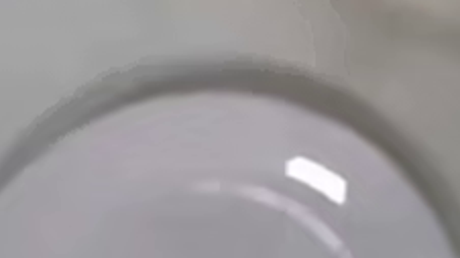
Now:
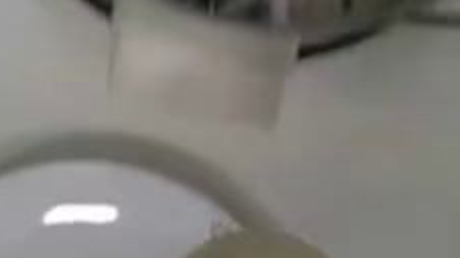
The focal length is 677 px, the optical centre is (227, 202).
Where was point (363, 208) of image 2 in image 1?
out of view
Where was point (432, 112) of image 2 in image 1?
out of view
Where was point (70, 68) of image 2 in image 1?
out of view
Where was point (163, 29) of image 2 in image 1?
out of view
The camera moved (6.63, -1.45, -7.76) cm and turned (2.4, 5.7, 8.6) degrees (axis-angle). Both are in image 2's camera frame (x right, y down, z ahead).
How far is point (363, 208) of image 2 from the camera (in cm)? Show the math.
Same point in image 1: out of view, so can't triangulate
Depth by eye ≈ 52.9 cm
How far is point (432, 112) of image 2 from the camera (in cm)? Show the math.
Same point in image 1: out of view, so can't triangulate
Depth by eye ≈ 54.2 cm
